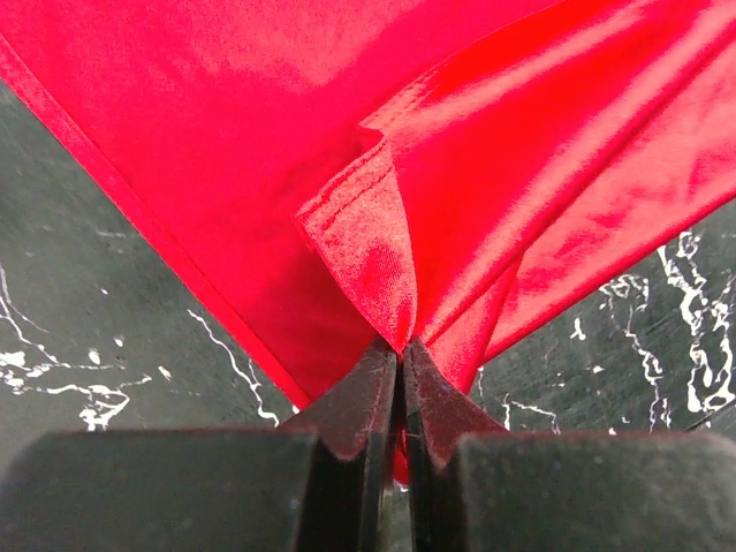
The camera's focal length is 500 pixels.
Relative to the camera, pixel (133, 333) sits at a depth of 0.22 m.
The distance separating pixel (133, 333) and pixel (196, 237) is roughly 0.05 m.
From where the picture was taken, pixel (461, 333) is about 0.18 m away.
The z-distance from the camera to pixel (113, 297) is 0.21 m.
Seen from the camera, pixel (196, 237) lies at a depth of 0.21 m.
